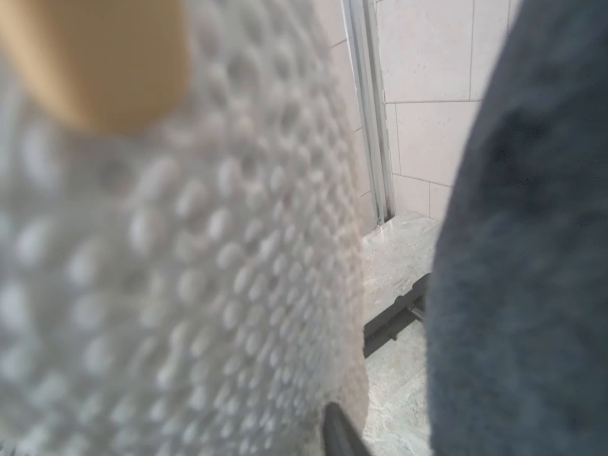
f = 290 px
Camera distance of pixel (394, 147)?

56.5 centimeters

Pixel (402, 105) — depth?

50.8 centimeters

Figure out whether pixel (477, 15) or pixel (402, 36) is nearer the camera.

pixel (477, 15)

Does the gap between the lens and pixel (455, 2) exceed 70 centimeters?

nope

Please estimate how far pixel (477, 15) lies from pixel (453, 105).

9.6 centimeters

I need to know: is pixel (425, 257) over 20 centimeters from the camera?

yep

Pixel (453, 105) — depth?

43.9 centimeters

